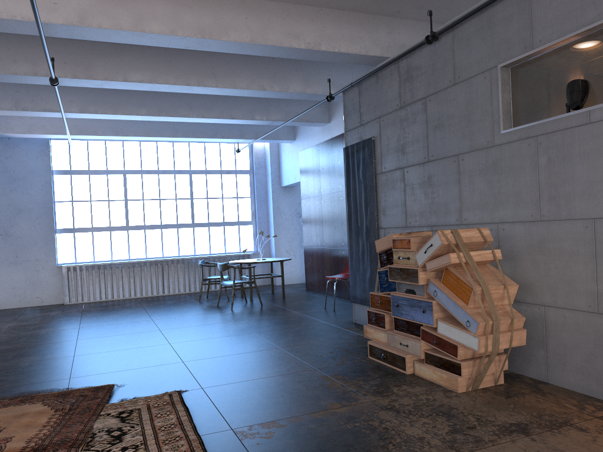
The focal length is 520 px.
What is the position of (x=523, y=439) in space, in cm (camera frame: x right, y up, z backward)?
(123, -124, -321)

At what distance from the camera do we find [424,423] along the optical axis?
11.6 ft

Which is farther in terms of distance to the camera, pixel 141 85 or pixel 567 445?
pixel 141 85

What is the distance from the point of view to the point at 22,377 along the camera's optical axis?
5.32 m

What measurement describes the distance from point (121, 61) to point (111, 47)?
0.67 feet

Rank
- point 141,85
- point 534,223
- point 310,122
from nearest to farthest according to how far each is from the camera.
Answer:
1. point 534,223
2. point 141,85
3. point 310,122

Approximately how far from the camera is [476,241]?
4331 mm

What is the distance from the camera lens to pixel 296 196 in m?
13.5

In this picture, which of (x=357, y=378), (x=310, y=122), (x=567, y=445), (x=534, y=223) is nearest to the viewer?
(x=567, y=445)

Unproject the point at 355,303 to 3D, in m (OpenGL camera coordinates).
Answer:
(0.45, -0.95, -7.43)

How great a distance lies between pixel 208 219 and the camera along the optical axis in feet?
42.8

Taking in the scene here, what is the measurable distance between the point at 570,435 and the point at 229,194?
1104 centimetres

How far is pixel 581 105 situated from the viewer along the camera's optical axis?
12.9 feet

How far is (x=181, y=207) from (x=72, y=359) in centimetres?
711

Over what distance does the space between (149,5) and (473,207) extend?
388 cm

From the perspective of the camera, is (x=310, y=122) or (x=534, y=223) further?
(x=310, y=122)

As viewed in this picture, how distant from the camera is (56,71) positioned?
6.65 meters

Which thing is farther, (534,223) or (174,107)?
(174,107)

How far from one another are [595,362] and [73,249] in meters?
11.1

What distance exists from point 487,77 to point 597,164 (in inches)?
56.8

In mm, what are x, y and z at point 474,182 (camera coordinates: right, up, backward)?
(1442, 522, -4976)

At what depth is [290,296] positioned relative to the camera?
35.7 ft

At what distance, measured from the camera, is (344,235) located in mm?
9953
